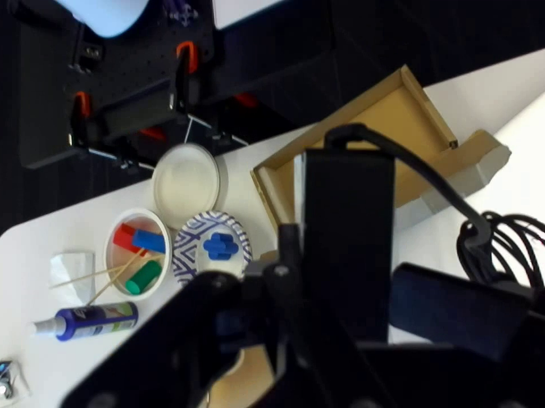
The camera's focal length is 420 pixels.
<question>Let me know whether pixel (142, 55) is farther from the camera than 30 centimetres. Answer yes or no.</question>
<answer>Yes</answer>
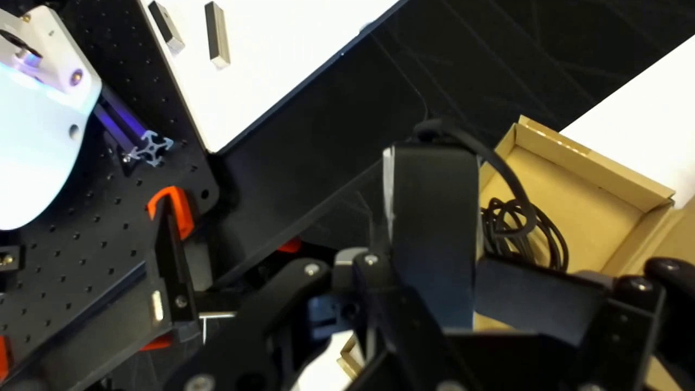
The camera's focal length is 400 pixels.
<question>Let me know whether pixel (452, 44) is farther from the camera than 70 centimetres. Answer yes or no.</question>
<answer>Yes</answer>
